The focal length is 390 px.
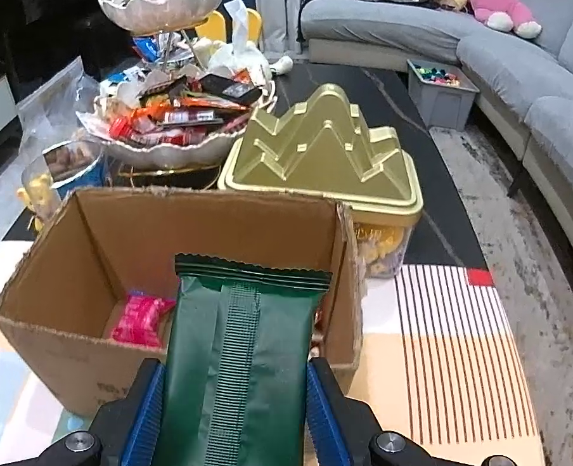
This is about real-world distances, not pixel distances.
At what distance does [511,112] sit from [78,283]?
1.414 m

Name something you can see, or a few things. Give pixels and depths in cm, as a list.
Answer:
- green packet [238, 397]: 10.2 cm

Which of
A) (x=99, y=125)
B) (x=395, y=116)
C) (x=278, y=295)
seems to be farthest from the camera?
(x=395, y=116)

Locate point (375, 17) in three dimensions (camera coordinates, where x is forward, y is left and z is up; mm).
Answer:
(1599, -442, 1004)

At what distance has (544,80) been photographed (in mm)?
1092

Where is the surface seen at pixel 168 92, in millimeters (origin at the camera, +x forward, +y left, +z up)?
(574, 180, 226)

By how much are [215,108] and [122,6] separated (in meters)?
0.212

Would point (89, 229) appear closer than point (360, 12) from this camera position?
Yes

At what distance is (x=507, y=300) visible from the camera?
0.916 m

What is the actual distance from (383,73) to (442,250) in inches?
25.95

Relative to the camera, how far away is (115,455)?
0.062 meters

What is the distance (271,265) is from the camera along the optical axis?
1.127ft

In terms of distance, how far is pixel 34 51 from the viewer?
1444mm

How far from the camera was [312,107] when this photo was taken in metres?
0.358

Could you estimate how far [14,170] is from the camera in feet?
4.606

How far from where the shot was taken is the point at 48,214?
36.4 cm

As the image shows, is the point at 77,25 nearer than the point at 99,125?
No

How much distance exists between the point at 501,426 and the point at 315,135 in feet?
1.098
